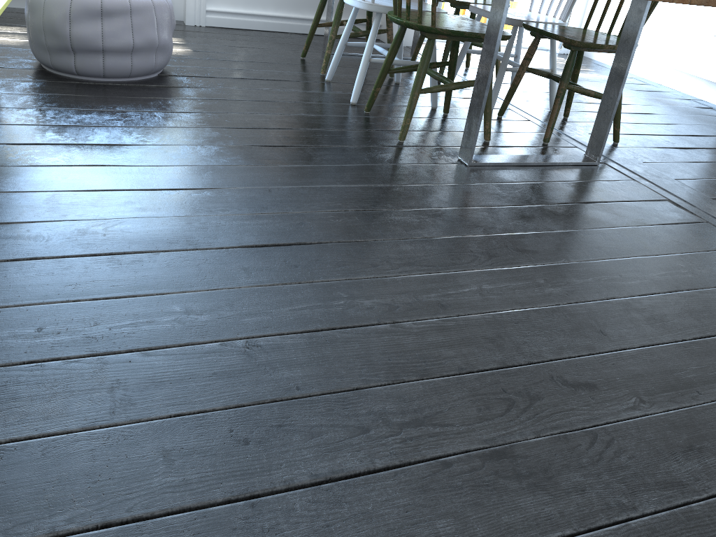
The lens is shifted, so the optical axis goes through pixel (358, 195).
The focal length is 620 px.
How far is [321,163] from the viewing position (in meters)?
2.09

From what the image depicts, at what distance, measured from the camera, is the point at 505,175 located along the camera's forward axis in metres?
2.22

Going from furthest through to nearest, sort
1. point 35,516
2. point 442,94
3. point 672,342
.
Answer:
point 442,94 > point 672,342 > point 35,516

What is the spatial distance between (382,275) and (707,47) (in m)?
3.47

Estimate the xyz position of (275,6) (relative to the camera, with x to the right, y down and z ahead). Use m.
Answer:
(-0.54, -1.24, 4.06)

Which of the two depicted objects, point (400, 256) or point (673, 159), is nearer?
point (400, 256)

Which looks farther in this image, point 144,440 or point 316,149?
point 316,149

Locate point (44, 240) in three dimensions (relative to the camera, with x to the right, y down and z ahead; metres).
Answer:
(-0.71, 0.10, 1.40)

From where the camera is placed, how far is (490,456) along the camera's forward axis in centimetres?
101

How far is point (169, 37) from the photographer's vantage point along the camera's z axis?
270cm

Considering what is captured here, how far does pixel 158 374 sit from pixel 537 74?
2.32 m

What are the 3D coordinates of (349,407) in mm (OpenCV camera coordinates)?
(-14, 367, 1061)

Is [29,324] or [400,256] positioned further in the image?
[400,256]

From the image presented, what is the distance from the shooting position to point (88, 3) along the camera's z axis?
242 centimetres

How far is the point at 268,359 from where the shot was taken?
45.0 inches

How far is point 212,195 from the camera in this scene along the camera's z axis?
174 cm

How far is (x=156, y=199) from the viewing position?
1668mm

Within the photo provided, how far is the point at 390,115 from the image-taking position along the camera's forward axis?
2.72 m

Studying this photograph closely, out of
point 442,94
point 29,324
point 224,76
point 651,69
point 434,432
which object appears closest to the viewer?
point 434,432

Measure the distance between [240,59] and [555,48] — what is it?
5.32ft

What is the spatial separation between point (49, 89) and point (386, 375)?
6.26ft

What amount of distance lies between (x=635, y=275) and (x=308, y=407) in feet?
3.41

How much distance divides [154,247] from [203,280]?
0.59ft
